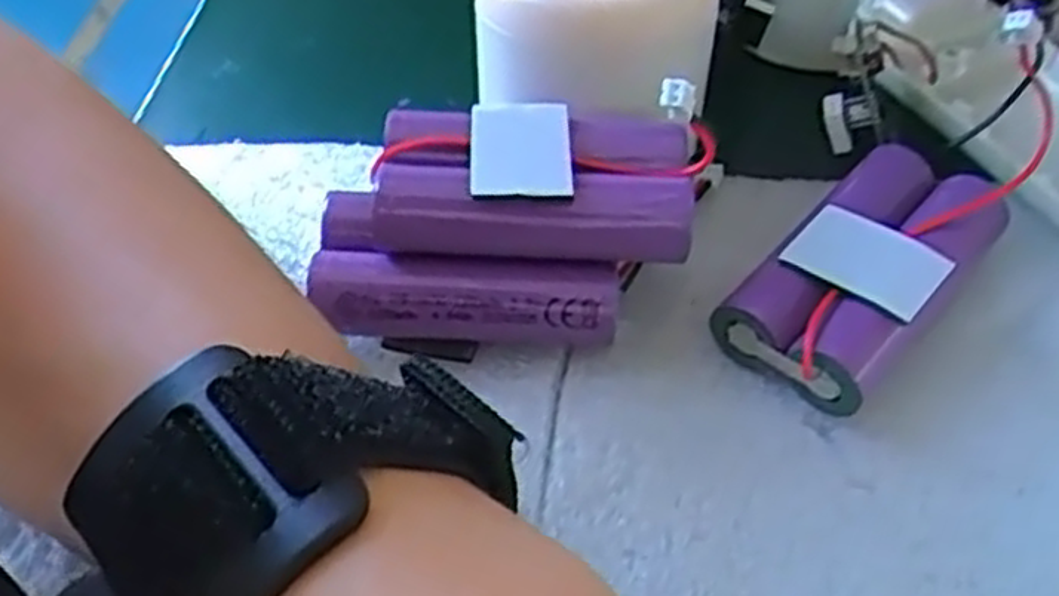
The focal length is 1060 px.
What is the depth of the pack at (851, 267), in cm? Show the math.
Endpoints: (984, 178), (799, 393)
Physical span ≈ 6.3 cm
Apparent span = √((984 − 799)² + (393 − 178)²) = 284 px
Depth = focal length × physical span ÷ apparent span = 1060 × 6.3 ÷ 284 = 23.5 cm
